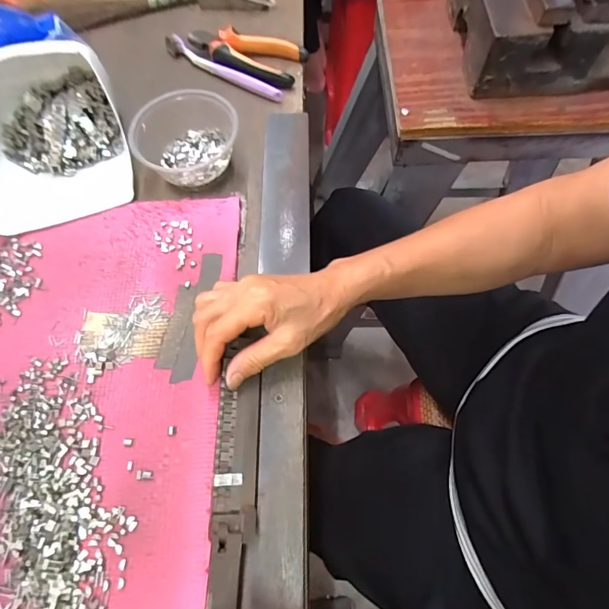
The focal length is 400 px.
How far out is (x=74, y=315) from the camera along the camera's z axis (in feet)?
1.172

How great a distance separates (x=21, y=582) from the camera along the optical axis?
0.272 meters

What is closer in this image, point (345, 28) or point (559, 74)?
point (559, 74)

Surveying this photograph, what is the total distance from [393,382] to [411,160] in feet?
2.102

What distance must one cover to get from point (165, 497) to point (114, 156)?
1.140ft

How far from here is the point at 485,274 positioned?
356mm

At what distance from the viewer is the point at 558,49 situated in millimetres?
457

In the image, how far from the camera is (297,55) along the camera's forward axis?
1.598 feet

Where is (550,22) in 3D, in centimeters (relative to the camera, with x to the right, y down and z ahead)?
(26.6, -30.5, 43.5)

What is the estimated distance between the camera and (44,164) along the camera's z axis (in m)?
0.424

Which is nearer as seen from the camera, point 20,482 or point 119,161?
point 20,482

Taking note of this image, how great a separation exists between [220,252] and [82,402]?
17.5cm

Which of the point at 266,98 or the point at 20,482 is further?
the point at 266,98

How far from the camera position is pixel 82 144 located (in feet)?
1.391

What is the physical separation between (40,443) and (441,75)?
0.607 meters

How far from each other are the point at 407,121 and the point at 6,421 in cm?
52.5

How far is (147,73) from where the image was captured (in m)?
0.490

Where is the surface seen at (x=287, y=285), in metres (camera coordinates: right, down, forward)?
(-0.014, -0.015, 0.305)

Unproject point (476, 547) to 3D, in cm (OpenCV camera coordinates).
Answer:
(16.2, 22.9, 37.8)

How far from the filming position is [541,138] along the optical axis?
50.9cm

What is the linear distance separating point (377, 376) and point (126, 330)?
790 millimetres

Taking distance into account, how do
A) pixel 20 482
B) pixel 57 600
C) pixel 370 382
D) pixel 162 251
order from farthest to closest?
pixel 370 382 → pixel 162 251 → pixel 20 482 → pixel 57 600

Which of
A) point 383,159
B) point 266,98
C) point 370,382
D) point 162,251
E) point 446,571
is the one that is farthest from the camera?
point 383,159
